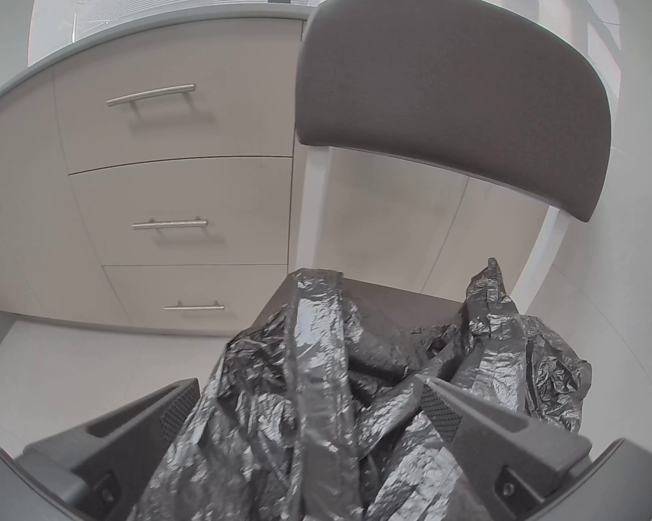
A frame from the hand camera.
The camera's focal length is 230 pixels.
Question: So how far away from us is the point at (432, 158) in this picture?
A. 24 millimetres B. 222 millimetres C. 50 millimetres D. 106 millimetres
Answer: B

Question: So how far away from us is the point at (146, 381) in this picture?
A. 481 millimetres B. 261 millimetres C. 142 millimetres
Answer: A

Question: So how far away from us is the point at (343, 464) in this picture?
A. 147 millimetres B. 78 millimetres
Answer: B

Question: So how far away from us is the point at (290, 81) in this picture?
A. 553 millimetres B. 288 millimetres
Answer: B

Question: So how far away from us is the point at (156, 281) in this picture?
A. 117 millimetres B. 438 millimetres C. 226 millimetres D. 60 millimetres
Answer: B

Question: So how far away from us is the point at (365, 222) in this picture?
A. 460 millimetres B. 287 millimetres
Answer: A

